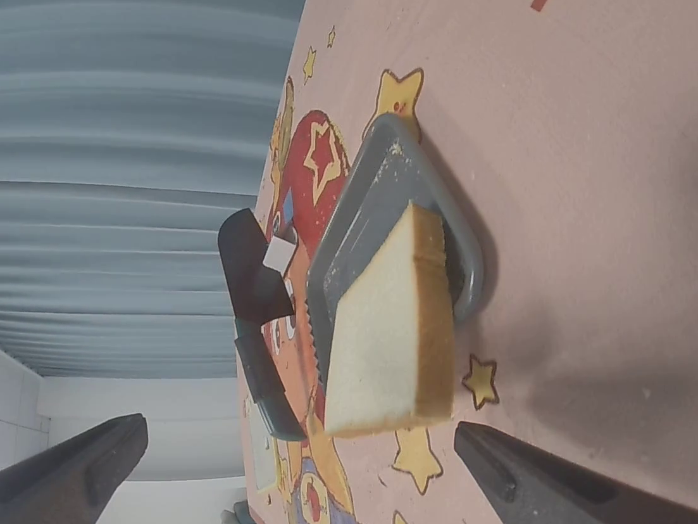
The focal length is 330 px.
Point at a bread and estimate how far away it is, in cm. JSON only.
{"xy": [393, 329], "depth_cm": 11.3}
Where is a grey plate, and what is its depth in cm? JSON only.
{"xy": [393, 173], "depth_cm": 15.8}
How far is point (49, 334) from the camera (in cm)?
220.5
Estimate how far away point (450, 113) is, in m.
0.123
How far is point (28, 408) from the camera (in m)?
2.760
